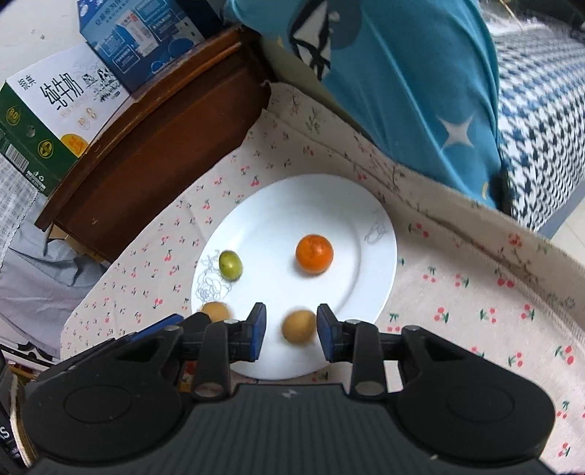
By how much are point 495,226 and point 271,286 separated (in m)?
0.187

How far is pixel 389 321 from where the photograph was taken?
184mm

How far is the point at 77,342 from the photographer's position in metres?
0.357

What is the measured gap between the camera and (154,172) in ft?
1.269

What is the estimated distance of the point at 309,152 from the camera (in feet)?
0.952

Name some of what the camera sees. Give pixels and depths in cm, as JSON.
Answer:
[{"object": "green fruit", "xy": [230, 264], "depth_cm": 25.4}, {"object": "orange", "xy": [314, 253], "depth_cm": 21.2}]

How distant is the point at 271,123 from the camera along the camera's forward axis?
342 mm

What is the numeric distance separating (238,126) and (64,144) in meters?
0.273

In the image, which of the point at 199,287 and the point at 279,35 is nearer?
the point at 279,35

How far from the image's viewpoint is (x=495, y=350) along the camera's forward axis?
134mm

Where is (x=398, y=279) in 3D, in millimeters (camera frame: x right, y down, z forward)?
(83, 25, 195)

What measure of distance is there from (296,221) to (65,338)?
1.658 ft

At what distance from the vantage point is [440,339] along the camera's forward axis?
0.076 m

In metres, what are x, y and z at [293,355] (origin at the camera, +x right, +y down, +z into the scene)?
(0.004, 0.082, 0.193)

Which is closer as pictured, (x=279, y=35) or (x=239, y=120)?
(x=279, y=35)

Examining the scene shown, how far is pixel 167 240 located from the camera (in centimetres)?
36.1

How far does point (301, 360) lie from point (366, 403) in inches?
5.69

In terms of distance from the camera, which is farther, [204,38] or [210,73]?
[204,38]
